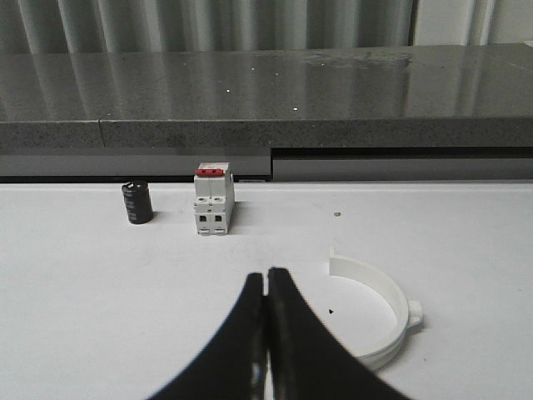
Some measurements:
Do you need to move left to be aligned with the small dark cylinder at (x=136, y=192)? Format: JSON
=> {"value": true}
How far does the camera sit from the small dark cylinder at (x=136, y=192)? Answer in cm. No need to be exact. Format: JSON
=> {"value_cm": 48}
